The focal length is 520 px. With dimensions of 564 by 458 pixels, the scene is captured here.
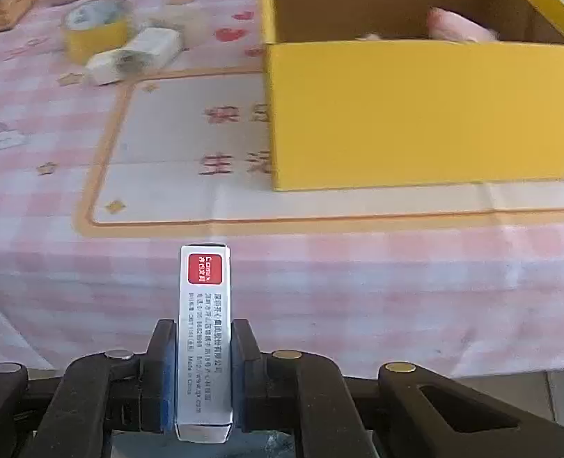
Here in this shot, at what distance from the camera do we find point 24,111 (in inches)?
18.19

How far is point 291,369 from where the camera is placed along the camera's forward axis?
0.323 feet

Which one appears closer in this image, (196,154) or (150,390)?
(150,390)

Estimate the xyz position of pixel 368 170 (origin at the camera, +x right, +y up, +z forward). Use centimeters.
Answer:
(6.2, 4.0, 36.4)

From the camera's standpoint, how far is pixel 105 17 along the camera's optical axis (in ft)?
1.81

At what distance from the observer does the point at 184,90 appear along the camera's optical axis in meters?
0.47

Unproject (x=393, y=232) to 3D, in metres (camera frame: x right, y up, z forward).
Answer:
(0.076, -0.002, 0.349)

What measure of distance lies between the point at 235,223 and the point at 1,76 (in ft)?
1.20

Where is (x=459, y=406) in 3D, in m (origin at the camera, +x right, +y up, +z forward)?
(0.031, -0.030, 0.081)

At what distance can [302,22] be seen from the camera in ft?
1.62

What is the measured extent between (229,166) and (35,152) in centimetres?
17.7

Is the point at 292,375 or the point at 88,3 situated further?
the point at 88,3

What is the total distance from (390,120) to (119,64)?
0.939 feet

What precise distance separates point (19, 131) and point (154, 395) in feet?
1.41

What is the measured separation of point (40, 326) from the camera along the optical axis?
1.364ft

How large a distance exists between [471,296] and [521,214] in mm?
71

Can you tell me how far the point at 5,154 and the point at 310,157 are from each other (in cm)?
27.4

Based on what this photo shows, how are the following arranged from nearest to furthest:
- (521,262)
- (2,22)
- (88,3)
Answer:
(521,262)
(88,3)
(2,22)

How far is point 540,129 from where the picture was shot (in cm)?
33.9

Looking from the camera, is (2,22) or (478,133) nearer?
(478,133)

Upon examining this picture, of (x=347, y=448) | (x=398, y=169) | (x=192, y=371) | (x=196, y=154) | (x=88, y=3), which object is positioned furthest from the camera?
(x=88, y=3)

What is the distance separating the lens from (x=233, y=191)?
0.38 m

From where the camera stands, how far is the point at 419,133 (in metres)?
0.34
